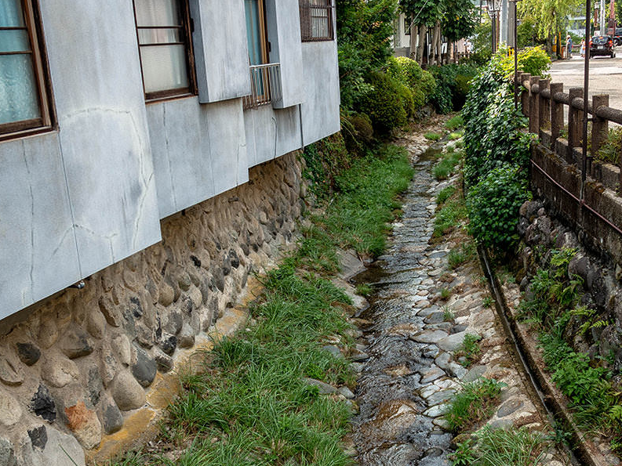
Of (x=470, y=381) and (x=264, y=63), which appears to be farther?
(x=264, y=63)

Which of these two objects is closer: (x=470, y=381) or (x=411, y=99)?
(x=470, y=381)

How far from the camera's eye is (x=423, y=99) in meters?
27.0

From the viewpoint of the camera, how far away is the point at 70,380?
609 cm

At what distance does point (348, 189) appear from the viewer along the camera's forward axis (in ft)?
53.2

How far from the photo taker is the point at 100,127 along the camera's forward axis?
19.7 ft

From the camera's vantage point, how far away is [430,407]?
319 inches

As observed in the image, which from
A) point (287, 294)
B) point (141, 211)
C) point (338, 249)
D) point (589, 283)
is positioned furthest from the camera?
point (338, 249)

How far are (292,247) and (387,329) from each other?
260 cm

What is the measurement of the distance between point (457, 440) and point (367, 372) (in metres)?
1.98

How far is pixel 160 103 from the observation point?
285 inches

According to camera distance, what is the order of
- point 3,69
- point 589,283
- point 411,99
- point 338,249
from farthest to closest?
point 411,99, point 338,249, point 589,283, point 3,69

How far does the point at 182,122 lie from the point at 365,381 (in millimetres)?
3689

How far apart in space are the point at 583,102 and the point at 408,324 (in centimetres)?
384

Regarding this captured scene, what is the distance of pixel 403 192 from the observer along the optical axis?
18115 mm

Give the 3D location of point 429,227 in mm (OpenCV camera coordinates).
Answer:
(2516, -113, 15381)

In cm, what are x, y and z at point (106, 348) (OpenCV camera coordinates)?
(-181, 104, 669)

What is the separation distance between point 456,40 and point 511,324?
29055 millimetres

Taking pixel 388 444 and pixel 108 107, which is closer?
pixel 108 107

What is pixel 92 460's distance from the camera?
5.96 m

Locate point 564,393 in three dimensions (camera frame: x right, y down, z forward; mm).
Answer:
(2613, 1655, 7265)

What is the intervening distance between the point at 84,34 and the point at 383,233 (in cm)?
945

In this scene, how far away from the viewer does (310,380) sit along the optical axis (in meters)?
8.31
